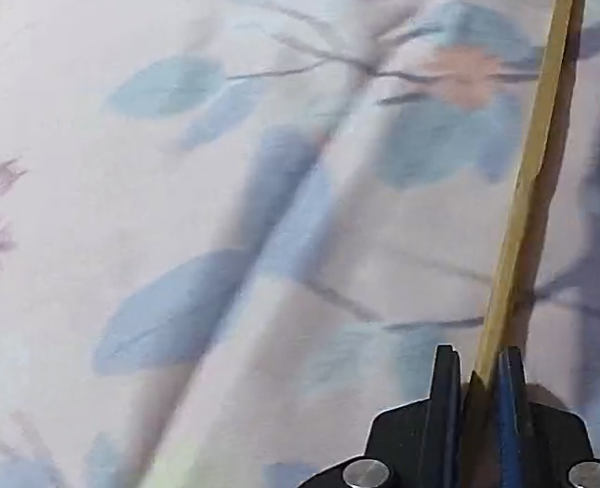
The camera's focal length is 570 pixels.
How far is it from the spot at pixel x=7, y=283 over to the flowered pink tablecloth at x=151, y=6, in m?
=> The distance is about 0.126 metres.
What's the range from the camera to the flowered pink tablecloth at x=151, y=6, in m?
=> The flowered pink tablecloth at x=151, y=6 sits about 0.226 metres away.
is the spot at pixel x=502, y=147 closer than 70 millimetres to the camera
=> No.
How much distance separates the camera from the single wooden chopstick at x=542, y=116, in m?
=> Around 0.155 metres.
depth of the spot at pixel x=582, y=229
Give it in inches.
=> It's about 5.4 inches away.
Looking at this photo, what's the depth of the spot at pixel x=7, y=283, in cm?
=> About 17.7 centimetres.
